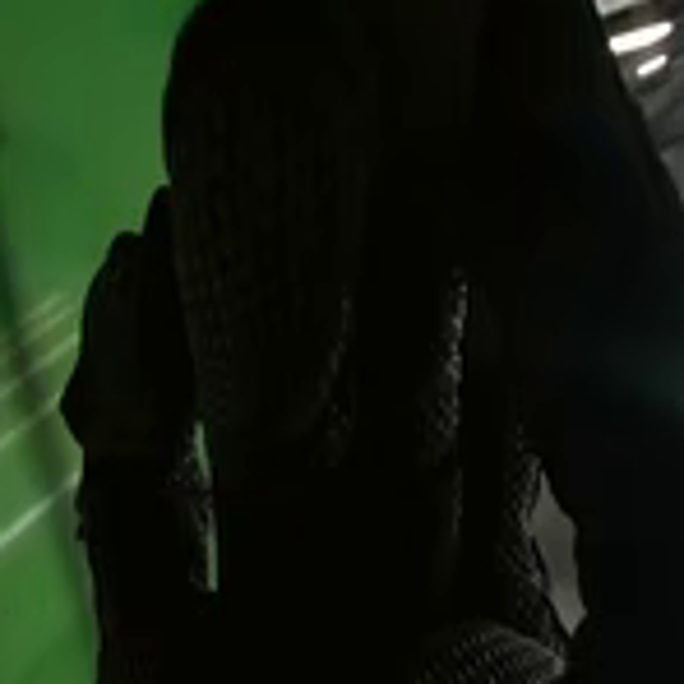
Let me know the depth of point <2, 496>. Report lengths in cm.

107.6

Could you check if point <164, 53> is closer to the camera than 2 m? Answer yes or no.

Yes

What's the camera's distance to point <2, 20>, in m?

0.964

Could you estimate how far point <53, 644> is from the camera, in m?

1.141

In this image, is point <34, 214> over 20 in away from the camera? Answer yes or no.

Yes

